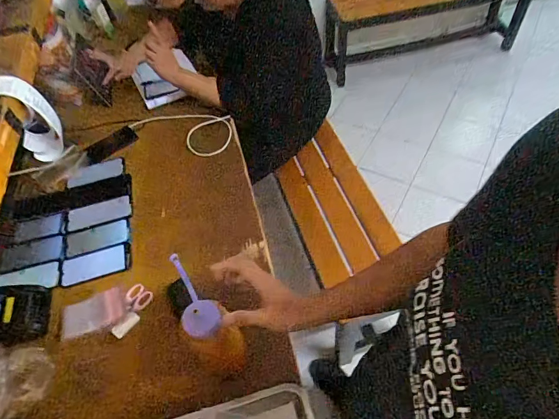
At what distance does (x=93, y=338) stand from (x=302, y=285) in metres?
0.78

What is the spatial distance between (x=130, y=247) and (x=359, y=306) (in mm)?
636

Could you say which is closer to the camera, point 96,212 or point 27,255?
point 27,255

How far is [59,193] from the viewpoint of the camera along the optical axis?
107.5 cm

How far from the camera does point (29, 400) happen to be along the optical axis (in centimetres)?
72.9

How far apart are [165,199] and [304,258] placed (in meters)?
0.58

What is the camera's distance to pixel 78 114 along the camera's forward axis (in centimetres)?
130.1

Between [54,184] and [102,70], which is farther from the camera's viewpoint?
[102,70]

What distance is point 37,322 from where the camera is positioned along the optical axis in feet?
2.65

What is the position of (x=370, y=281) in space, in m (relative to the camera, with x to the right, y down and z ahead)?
(0.125, 0.099, 0.528)

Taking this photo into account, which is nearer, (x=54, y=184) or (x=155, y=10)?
(x=54, y=184)

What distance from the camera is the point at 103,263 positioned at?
3.042 ft

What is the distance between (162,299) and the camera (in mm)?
861

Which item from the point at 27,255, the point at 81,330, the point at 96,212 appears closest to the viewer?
the point at 81,330

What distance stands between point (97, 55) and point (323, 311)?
1.21m

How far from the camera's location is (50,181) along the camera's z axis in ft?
3.52

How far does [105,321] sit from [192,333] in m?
0.36

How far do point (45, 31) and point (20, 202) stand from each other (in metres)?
0.52

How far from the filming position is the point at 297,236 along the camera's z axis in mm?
1377

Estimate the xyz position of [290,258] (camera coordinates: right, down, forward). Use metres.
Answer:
(0.041, 0.177, 1.392)

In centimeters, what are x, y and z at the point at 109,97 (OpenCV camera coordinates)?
(-57.7, -38.2, 130.8)

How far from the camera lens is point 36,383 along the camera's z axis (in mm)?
747

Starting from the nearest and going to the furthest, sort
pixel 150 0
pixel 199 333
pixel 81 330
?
pixel 199 333 < pixel 81 330 < pixel 150 0
